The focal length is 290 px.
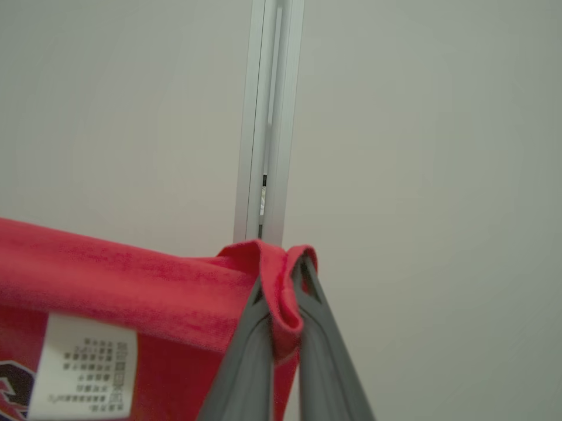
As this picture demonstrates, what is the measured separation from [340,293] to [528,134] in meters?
0.325

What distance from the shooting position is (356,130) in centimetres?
40.3

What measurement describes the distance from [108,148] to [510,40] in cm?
57.6

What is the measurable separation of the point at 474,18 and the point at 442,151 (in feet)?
0.598

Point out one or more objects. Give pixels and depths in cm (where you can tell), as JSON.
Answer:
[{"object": "aluminium post", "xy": [268, 117], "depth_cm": 41.2}, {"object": "white care label", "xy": [85, 365]}]

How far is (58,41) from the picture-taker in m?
0.446

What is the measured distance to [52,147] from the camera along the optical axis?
17.44 inches

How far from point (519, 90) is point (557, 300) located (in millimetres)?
281

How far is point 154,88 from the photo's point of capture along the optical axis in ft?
1.400

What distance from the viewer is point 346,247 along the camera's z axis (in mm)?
400

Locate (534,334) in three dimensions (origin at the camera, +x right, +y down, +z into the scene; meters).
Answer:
(0.338, 0.165, 0.359)

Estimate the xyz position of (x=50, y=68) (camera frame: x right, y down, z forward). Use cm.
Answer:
(-35.2, -21.7, 44.7)

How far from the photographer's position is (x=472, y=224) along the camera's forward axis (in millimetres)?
379

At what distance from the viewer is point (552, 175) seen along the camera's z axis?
36.7 centimetres

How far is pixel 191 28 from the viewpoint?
0.423 metres
